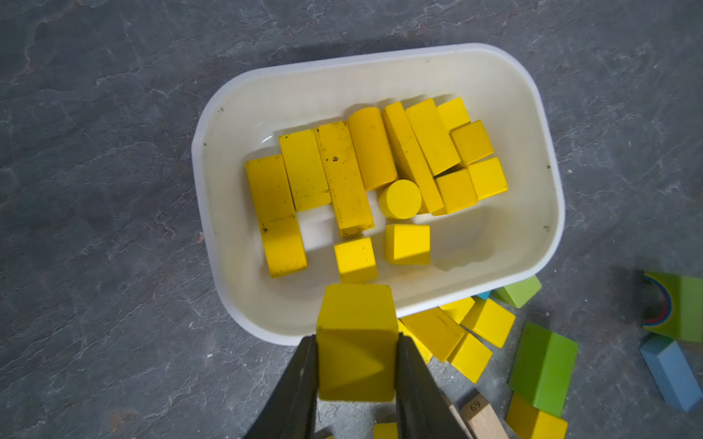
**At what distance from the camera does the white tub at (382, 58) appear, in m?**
About 0.165 meters.

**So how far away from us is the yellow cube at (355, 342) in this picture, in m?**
About 0.084 meters.

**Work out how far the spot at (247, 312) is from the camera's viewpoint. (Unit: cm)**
About 14.8 centimeters.

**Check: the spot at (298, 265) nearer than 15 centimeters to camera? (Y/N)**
N.

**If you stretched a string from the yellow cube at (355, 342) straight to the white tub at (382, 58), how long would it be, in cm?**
About 16.2 centimeters.

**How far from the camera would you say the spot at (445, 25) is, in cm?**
About 24.9 centimeters.

